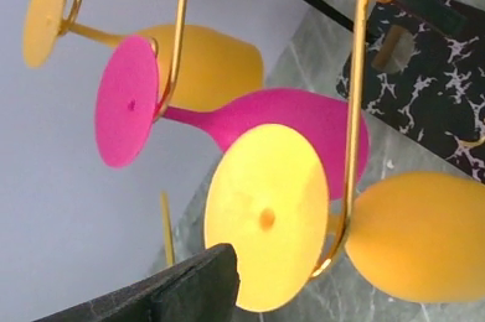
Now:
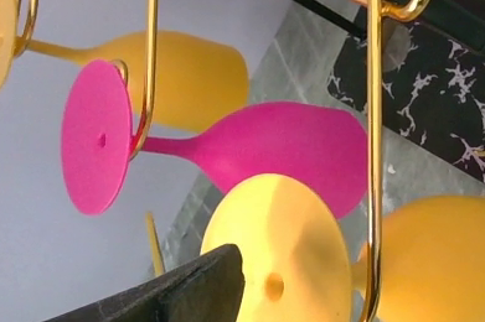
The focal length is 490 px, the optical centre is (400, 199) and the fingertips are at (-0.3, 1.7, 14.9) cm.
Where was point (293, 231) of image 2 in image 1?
[286, 174]
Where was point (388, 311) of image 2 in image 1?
[365, 260]
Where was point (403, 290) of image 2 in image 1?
[382, 244]
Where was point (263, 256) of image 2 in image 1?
[259, 194]
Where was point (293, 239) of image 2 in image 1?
[284, 179]
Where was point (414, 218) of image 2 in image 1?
[397, 186]
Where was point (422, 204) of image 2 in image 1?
[405, 176]
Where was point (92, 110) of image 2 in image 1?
[125, 79]
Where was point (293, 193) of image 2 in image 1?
[287, 140]
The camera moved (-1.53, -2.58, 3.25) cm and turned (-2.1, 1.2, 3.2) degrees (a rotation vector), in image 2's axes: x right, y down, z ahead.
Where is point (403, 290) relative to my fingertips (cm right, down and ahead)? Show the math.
Match in image 1: (382, 244)
Lens distortion: small
Without the rotation = (382, 244) rotated by (2.1, -1.2, -3.2) degrees = (374, 227)
Shift in y = 227 - 290 = -63 px
Pixels from centre = 227 - 199 = 28 px
Depth = (focal length · move down - pixels from centre · move ahead) / shift = (490 · (-2.58) - 28 · 3.25) / (-63) = (-1264.2 - 91) / (-63) = -1355.2 / (-63) = 21.5 cm
Right of the camera = (x - centre x) · depth / focal length = (403 - 400) · 21.5 / 490 = 0.1 cm
Down from the camera = (y - centre y) · depth / focal length = (290 - 199) · 21.5 / 490 = 4.0 cm
From the fingertips = (right, down, depth) - fingertips = (0.1, 4.0, 21.5) - (-0.3, 1.7, 14.9) = (0.4, 2.3, 6.6) cm
Would the fingertips close on that exact spot? no
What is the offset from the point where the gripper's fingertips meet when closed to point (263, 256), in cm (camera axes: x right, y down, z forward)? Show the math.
Match in image 1: (259, 194)
Lens distortion: small
Without the rotation = (259, 194) rotated by (2.1, -1.2, -3.2) degrees = (247, 184)
Shift in y = 184 - 256 = -72 px
Pixels from centre = 184 - 199 = -15 px
Depth = (focal length · move down - pixels from centre · move ahead) / shift = (490 · (-2.58) - (-15) · 3.25) / (-72) = (-1264.2 - (-48.75)) / (-72) = -1215.45 / (-72) = 16.9 cm
Right of the camera = (x - centre x) · depth / focal length = (263 - 400) · 16.9 / 490 = -4.7 cm
Down from the camera = (y - centre y) · depth / focal length = (256 - 199) · 16.9 / 490 = 2.0 cm
From the fingertips = (right, down, depth) - fingertips = (-4.7, 2.0, 16.9) - (-0.3, 1.7, 14.9) = (-4.4, 0.3, 2.0) cm
Would the fingertips close on that exact spot? maybe
